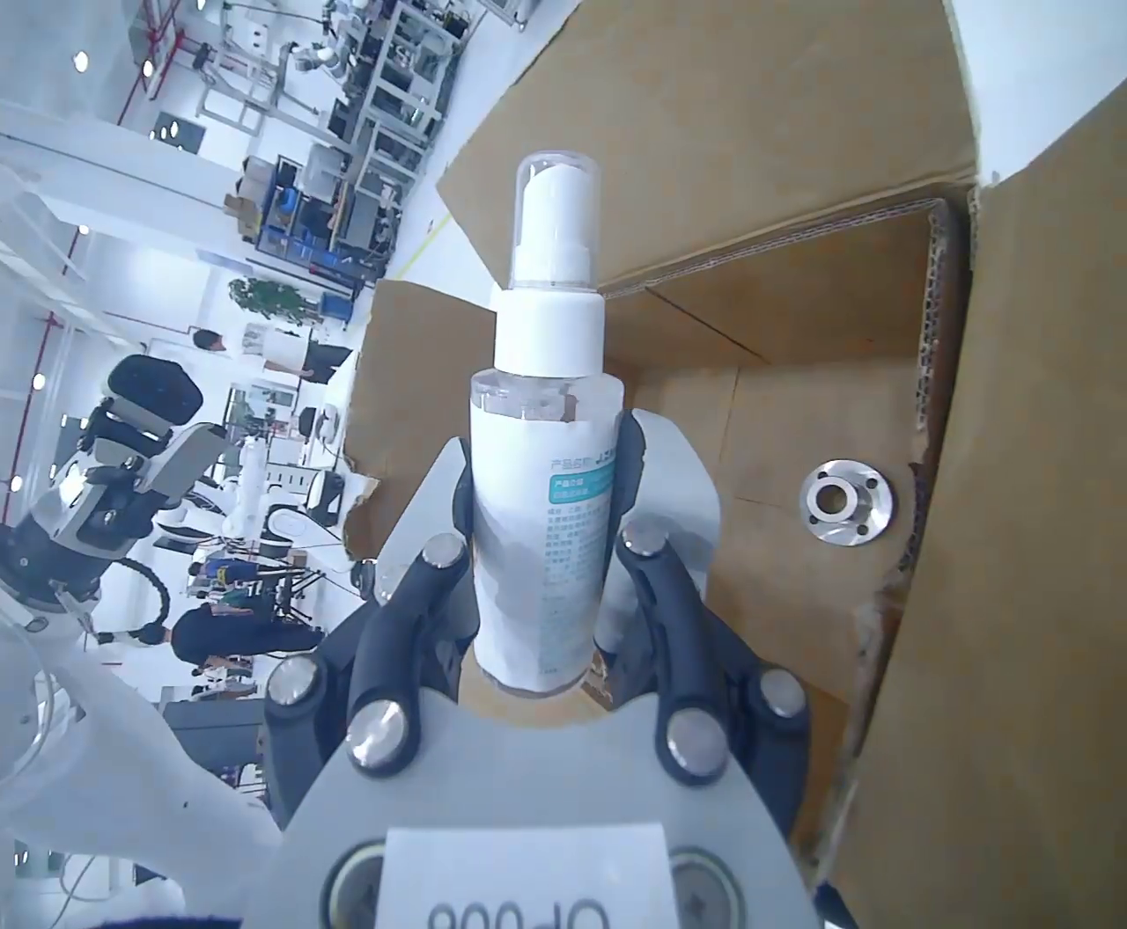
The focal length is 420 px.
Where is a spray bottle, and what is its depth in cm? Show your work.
Location: (546, 411)
Endpoints: (470, 424), (617, 424)
Size in pixels = 617 - 470 = 147 px
Real size: about 3.7 cm
Distance = focal length * real size / size in pixels = 420 * 3.7 / 147 = 10.6 cm
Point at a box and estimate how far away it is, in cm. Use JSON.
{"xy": [784, 156], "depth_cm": 15.4}
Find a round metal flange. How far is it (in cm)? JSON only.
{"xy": [847, 501], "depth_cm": 25.8}
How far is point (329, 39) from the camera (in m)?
3.900
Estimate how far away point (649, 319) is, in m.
0.284
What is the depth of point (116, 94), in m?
4.724
